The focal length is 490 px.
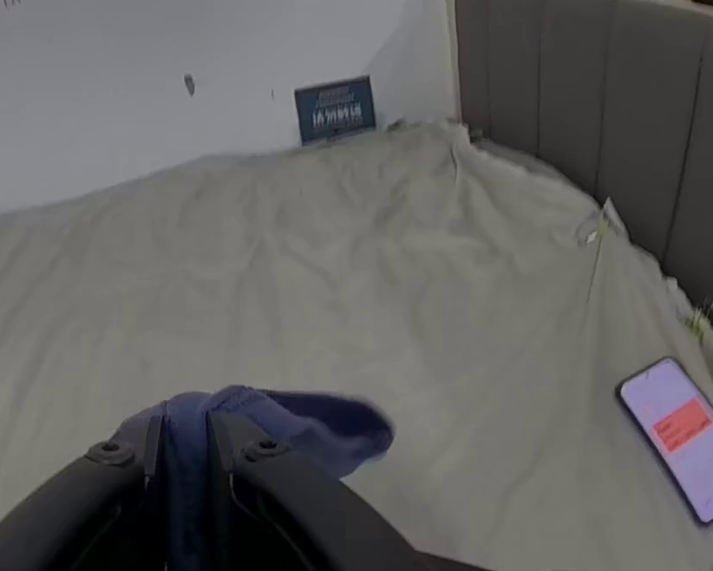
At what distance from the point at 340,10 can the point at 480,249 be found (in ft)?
2.079

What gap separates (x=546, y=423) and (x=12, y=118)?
1.118 m

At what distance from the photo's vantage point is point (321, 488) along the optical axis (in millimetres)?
81

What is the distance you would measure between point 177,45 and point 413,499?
3.031 feet

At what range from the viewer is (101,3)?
78.2 cm

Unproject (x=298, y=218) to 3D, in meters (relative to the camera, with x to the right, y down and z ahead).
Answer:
(-0.087, -0.102, 0.747)

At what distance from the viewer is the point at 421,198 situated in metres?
0.751

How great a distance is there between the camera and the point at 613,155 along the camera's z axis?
0.589 meters

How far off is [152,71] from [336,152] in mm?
426

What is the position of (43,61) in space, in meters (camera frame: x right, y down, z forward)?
(-0.636, -0.469, 0.805)

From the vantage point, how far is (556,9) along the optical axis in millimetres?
608

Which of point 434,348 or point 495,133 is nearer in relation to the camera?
point 434,348

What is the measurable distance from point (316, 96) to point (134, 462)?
3.437 ft

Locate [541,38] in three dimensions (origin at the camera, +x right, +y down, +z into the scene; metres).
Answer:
(0.303, -0.346, 0.666)

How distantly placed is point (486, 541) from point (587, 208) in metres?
0.444

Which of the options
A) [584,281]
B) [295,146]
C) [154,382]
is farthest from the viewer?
[295,146]

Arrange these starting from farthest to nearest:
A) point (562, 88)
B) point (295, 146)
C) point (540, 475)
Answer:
point (295, 146) > point (562, 88) > point (540, 475)

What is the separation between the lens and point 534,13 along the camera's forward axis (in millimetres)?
659

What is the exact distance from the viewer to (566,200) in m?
0.653

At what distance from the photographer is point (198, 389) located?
48.3 cm

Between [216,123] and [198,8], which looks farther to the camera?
[216,123]

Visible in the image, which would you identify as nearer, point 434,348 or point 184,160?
point 434,348

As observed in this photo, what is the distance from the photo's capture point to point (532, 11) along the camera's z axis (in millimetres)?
664
